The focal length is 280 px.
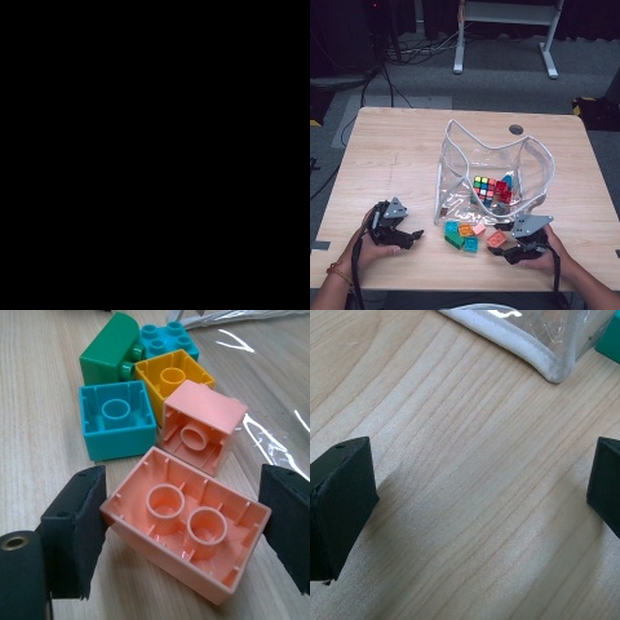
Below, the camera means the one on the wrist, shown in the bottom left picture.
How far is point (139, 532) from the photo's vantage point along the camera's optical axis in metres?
0.08

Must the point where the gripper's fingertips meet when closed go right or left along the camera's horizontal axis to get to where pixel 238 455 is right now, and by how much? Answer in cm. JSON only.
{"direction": "right", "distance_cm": 3.2}

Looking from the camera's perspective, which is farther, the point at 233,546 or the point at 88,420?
the point at 88,420

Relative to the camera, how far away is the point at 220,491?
86 millimetres

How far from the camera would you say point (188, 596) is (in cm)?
10.5

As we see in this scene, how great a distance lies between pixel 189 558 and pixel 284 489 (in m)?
0.03

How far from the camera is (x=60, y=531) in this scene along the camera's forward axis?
6.5 centimetres

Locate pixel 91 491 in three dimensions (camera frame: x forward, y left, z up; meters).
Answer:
(0.079, 0.018, -0.007)

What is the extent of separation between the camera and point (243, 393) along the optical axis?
6.66 inches

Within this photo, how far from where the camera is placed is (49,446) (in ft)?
0.47

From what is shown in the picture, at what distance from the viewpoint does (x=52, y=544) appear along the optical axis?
0.07 meters

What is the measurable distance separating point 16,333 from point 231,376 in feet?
0.50

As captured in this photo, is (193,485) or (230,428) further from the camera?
(230,428)

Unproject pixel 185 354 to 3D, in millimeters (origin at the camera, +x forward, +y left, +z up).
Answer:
(151, -16, 60)

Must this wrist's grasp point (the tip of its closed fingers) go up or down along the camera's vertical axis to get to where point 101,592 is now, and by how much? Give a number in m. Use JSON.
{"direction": "down", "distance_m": 0.041}

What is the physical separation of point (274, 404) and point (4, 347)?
0.18 meters

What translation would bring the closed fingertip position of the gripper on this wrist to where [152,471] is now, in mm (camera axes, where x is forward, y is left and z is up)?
(-19, 11, 5)

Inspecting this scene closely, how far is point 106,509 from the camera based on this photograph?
3.23 inches

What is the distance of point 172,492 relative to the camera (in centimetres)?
8.7

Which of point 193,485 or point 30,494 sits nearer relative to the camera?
point 193,485

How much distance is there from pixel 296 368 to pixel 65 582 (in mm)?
189

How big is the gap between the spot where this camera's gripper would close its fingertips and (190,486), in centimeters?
2.2

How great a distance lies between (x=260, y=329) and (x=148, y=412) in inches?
5.54

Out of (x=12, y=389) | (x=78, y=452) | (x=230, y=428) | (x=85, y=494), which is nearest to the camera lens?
(x=85, y=494)

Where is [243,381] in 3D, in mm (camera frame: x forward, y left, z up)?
(175, -56, 52)

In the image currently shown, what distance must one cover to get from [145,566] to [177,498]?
1.56 inches

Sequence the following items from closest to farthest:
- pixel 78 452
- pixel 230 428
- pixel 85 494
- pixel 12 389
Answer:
pixel 85 494 → pixel 230 428 → pixel 78 452 → pixel 12 389
